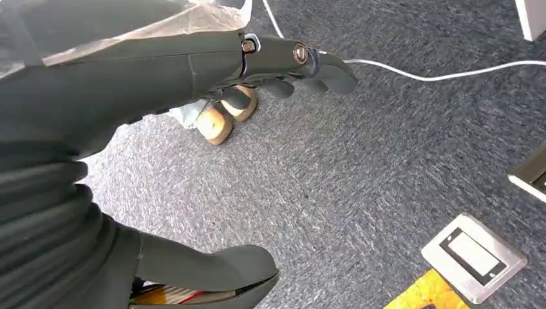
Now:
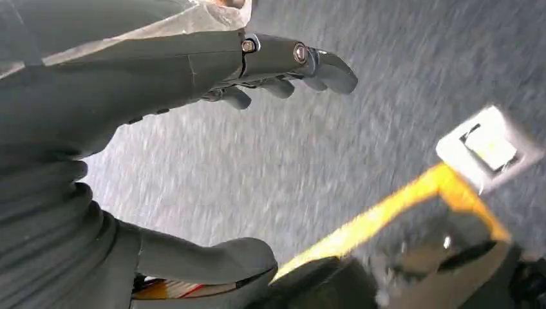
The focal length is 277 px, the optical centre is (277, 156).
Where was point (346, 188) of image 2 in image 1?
[334, 300]
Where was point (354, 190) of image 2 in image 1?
[343, 302]
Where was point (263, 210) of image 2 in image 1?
out of view
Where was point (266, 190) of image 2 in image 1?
hidden
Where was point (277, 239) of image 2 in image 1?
out of view
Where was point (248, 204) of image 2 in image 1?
out of view
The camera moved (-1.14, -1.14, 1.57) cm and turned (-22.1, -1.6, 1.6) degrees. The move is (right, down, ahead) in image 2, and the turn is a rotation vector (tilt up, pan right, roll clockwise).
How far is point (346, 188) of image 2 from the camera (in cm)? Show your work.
In image 1: (334, 300)
Lens distortion: small
Corrected for the turn = (334, 300) rotated by (22.1, 1.6, -1.6) degrees = (338, 181)
Parallax in x = 338 − 346 = -8 px, too small to triangulate
Depth by eye ≈ 52.6 cm
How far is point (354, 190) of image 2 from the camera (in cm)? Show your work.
In image 1: (343, 302)
Lens distortion: small
Corrected for the turn = (343, 302) rotated by (22.1, 1.6, -1.6) degrees = (346, 182)
Parallax in x = 346 − 354 = -8 px, too small to triangulate
Depth by eye ≈ 52.0 cm
